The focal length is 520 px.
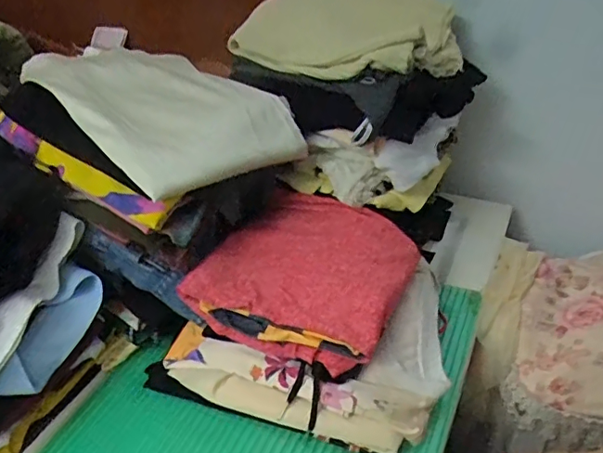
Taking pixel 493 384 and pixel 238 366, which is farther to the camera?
pixel 493 384

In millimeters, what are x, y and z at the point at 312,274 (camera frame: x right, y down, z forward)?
(13, 57, 624)

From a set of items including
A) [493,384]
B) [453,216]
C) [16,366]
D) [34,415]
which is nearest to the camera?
[16,366]

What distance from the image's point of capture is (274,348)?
0.593 metres

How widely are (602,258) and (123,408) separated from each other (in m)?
0.754

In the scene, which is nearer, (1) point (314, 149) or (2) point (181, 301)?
(2) point (181, 301)

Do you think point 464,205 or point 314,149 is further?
point 464,205

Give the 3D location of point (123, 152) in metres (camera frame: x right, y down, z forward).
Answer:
(-0.187, -0.078, 0.553)

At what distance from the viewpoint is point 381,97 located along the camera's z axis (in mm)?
663

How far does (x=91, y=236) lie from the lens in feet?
2.035

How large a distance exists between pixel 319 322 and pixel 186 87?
0.320 m

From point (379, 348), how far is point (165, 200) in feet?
0.952

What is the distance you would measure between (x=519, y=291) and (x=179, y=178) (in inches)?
19.03

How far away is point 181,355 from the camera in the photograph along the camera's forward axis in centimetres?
62.2

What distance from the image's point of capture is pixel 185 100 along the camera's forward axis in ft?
2.017

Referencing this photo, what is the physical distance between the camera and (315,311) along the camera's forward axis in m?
0.580

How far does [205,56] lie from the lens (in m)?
0.975

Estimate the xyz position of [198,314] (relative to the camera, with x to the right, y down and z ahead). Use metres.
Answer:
(-0.124, 0.105, 0.630)

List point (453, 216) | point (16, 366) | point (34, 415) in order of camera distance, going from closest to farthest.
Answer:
point (16, 366), point (34, 415), point (453, 216)

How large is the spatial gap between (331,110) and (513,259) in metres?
0.363

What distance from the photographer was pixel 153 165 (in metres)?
0.546

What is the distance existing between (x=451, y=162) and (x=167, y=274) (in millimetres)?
512

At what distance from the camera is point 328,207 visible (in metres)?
0.707
